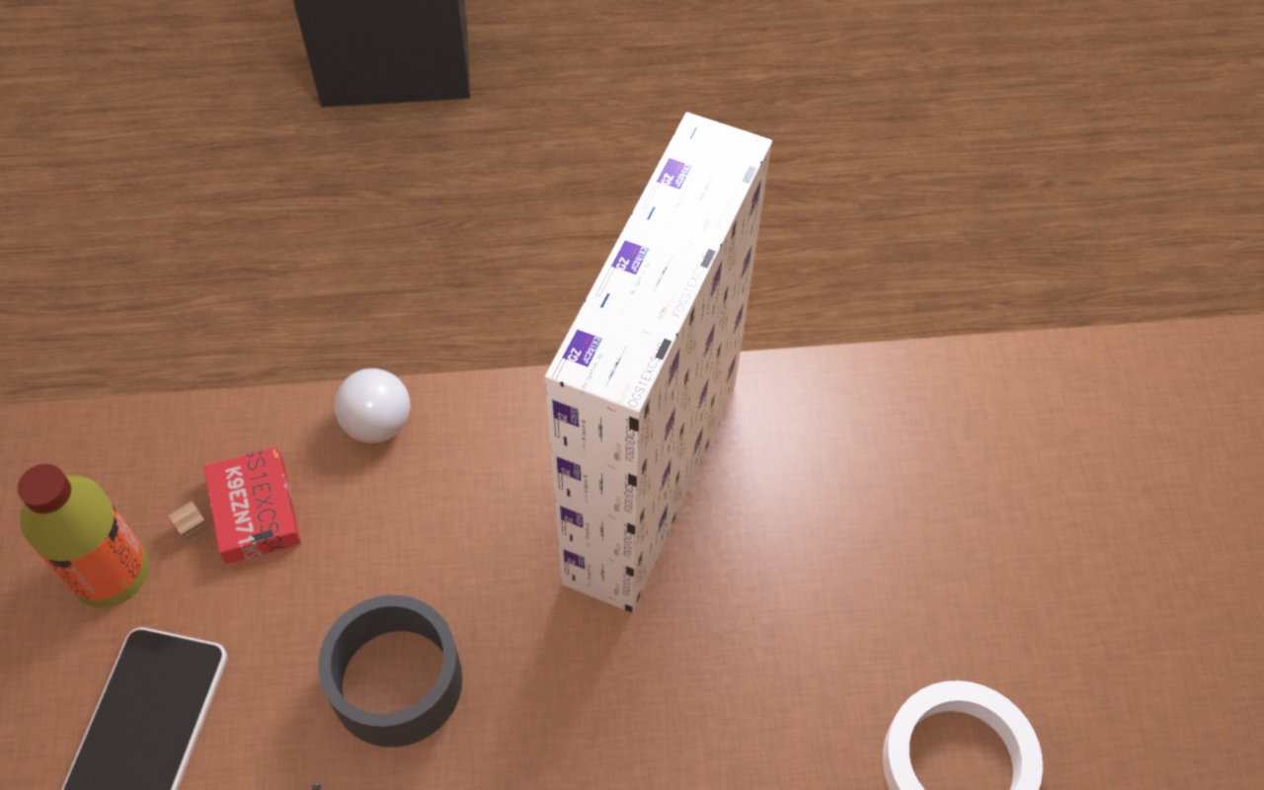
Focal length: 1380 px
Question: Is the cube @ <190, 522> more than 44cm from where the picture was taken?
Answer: yes

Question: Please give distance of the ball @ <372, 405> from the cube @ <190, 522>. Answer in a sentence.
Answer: The direct distance between the ball @ <372, 405> and the cube @ <190, 522> works out to 15.8cm.

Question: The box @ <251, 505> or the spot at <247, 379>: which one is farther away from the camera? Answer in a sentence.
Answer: Between the spot at <247, 379> and the box @ <251, 505>, the one that lies farther from the camera is the spot at <247, 379>.

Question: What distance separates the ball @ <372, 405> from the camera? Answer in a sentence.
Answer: The ball @ <372, 405> has a depth from the camera of 102.9cm.

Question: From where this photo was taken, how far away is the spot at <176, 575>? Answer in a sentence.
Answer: Along the camera's viewing axis, the spot at <176, 575> is 101.4cm out.

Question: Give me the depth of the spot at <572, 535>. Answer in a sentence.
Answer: The depth of the spot at <572, 535> is 93.0cm.

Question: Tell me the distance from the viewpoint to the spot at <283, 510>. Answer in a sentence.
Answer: From the lens, the spot at <283, 510> is about 101.8cm away.

